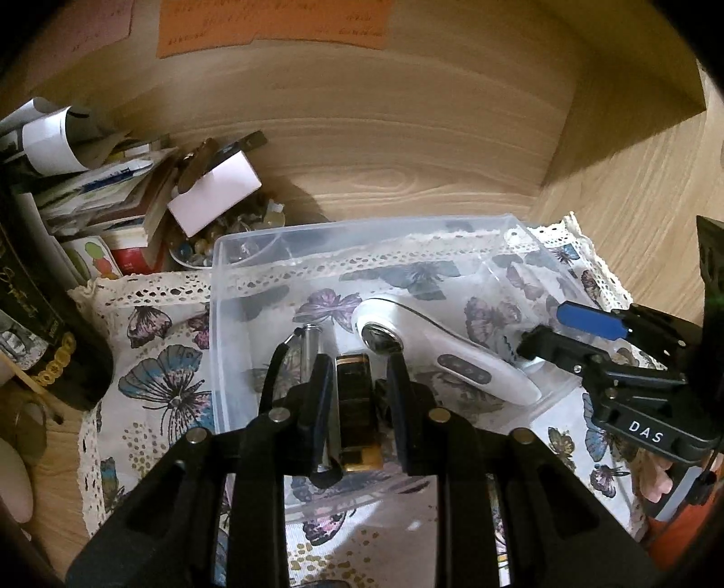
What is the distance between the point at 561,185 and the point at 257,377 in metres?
0.48

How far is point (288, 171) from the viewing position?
0.26m

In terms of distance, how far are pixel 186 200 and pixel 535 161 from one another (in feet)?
1.49

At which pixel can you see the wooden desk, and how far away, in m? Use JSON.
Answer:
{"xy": [407, 149], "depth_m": 0.280}

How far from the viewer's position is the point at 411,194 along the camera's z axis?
327 millimetres

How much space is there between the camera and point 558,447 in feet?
0.51

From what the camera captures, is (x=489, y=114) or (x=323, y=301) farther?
(x=489, y=114)

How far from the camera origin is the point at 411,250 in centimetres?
27.7

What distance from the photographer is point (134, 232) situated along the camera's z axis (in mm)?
139

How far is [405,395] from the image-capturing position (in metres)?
0.09

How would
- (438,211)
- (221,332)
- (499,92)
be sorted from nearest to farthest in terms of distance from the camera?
1. (221,332)
2. (499,92)
3. (438,211)

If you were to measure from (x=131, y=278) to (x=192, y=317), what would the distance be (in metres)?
0.06

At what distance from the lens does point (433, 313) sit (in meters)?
0.24

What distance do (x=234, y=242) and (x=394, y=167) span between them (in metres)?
0.21

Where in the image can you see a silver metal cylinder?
[311, 348]

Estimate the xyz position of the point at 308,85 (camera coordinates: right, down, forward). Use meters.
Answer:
(-0.048, -0.187, 0.198)

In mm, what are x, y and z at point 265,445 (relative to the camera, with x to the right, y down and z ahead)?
(-26, 41, 64)

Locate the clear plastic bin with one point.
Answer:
(362,225)

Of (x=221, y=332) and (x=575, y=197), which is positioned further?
(x=575, y=197)

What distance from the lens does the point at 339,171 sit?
276 mm
